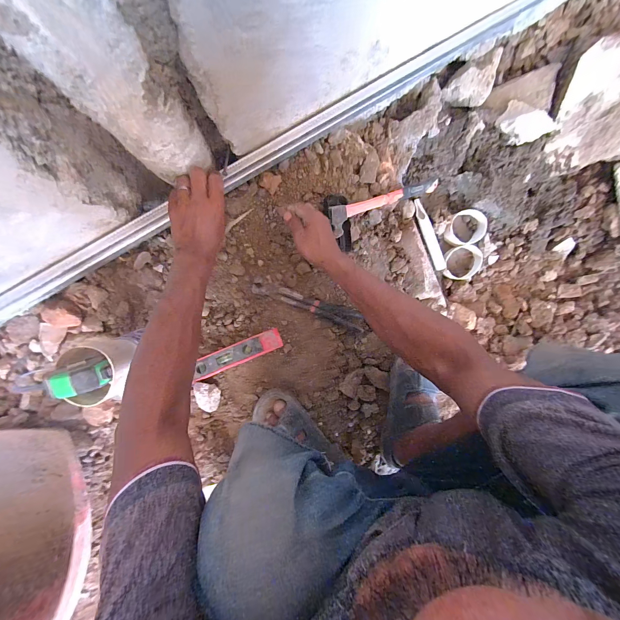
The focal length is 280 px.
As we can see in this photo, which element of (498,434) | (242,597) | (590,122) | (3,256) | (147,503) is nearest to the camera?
(242,597)

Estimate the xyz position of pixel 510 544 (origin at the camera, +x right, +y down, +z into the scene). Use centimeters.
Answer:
(14.1, 16.5, 19.5)

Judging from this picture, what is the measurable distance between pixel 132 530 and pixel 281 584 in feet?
0.40

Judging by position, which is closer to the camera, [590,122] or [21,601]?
[21,601]

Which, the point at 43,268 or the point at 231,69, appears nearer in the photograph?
the point at 231,69

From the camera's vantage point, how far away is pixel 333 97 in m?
0.42

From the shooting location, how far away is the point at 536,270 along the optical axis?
2.325 feet

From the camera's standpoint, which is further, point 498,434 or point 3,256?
point 3,256

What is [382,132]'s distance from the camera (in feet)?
1.95

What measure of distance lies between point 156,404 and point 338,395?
1.260 ft

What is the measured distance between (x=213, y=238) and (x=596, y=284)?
0.93 meters

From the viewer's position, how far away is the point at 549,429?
8.84 inches

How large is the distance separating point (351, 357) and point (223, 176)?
16.47 inches

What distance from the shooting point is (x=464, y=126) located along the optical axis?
0.64 meters

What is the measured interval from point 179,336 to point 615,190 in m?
0.99

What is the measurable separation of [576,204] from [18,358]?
1261 millimetres

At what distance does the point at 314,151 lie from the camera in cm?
53.3

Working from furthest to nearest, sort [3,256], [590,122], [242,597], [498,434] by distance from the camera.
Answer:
[590,122] > [3,256] > [498,434] > [242,597]

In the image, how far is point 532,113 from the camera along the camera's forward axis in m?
0.62

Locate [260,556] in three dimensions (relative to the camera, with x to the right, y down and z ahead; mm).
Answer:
(-34, 173, 193)

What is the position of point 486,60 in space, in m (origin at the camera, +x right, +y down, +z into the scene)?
(0.393, -0.554, 0.613)

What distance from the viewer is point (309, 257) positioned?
17.26 inches

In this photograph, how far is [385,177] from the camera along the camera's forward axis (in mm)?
555
